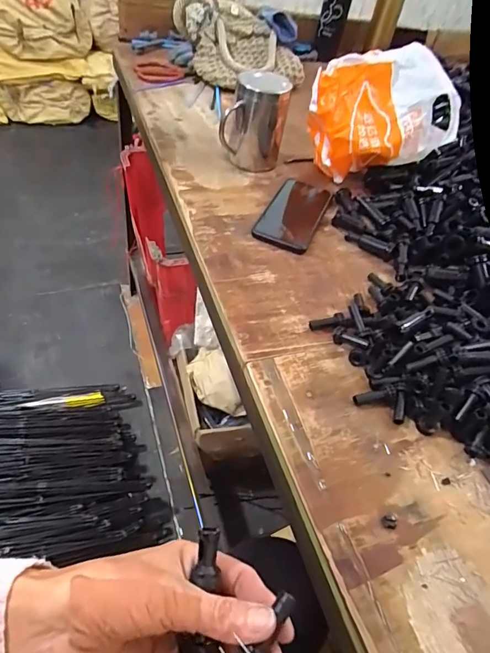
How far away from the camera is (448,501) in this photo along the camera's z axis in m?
0.36

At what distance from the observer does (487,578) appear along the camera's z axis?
32.7cm

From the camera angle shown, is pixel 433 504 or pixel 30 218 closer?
pixel 433 504

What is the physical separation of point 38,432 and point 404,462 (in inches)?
35.62

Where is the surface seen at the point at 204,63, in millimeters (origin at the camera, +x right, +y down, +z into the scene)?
(-76, -498, 829)

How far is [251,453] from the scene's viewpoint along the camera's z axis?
1.01 metres

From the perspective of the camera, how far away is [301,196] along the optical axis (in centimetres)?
73.1

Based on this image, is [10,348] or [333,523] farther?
[10,348]

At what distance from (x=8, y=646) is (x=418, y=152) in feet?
2.25

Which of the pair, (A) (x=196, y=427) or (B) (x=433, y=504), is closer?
(B) (x=433, y=504)

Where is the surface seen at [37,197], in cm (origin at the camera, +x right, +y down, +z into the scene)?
(-83.7, -52.1, 176.2)

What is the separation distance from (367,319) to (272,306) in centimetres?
10.4

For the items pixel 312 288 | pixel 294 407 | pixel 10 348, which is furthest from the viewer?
pixel 10 348

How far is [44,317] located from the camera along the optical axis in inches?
52.54

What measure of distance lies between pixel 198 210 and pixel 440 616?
49.1 centimetres

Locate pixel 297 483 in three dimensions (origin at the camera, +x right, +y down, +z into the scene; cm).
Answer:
(4.2, 12.8, 35.5)

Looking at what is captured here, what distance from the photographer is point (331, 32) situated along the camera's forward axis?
3.313 feet

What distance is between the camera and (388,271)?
1.825 feet

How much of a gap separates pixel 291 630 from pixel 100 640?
0.10m

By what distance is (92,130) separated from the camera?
2.07m

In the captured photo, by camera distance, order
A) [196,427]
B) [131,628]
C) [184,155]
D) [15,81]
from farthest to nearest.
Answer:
[15,81], [196,427], [184,155], [131,628]

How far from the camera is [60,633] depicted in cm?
22.5

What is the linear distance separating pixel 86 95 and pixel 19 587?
2.17m
